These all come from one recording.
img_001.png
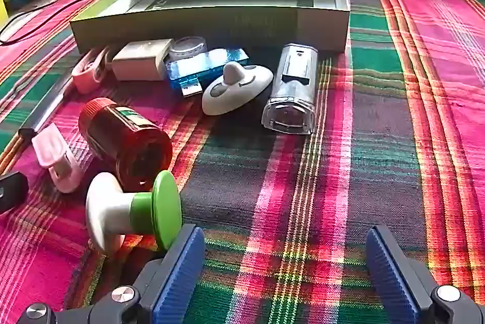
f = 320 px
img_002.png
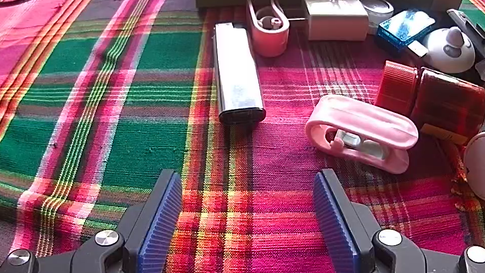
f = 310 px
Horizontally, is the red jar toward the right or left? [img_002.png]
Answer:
right
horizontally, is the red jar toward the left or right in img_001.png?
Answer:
left
